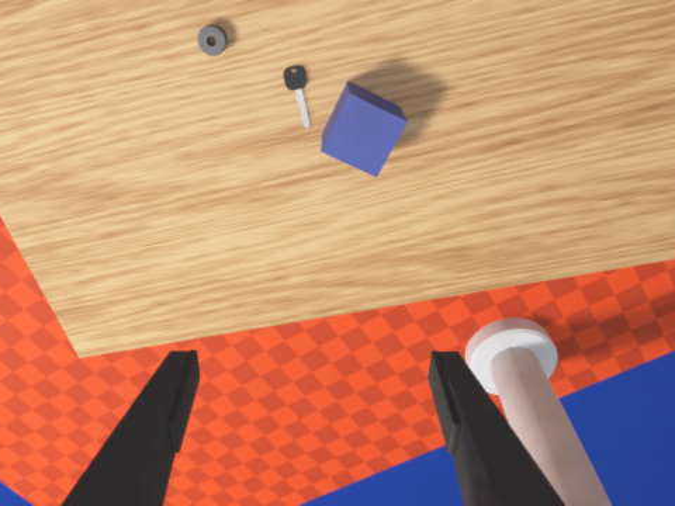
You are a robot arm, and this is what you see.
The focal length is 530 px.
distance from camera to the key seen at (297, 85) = 0.431 metres
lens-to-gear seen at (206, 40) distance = 0.404 metres
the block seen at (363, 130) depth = 0.402 metres
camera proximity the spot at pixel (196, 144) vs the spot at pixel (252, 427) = the spot at pixel (196, 144)
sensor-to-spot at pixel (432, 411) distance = 0.613 metres
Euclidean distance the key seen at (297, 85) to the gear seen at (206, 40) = 0.079 metres
